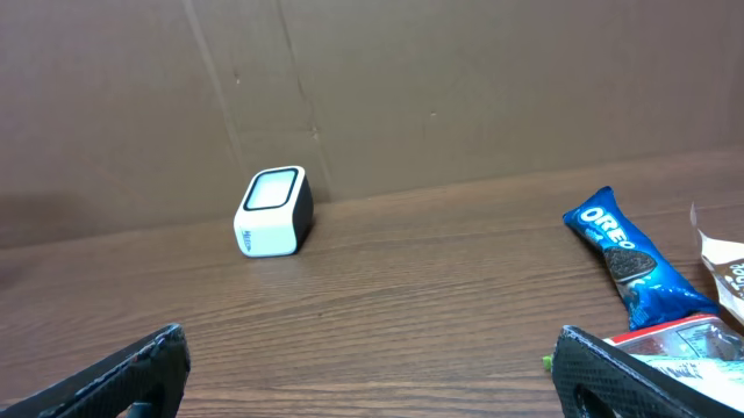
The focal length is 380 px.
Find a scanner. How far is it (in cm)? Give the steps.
Pixel: (274, 213)
Opposite edges: (236, 214), (313, 209)
Size in the image = √((313 - 236)² + (214 - 209)²) = 77 px
Physical size ≈ 11.3 cm
Depth = focal length · physical size / size in the image = 380 · 11.3 / 77 = 55.8 cm
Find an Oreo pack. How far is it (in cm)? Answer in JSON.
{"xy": [628, 261], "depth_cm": 32.2}
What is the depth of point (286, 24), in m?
0.574
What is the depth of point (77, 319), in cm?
49.0
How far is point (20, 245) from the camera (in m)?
0.808
